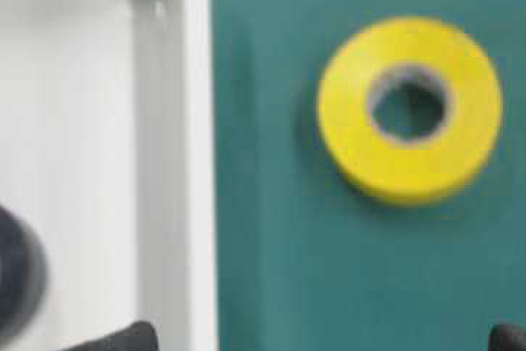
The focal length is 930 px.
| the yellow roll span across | 7.5 cm |
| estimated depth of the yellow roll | 38.4 cm |
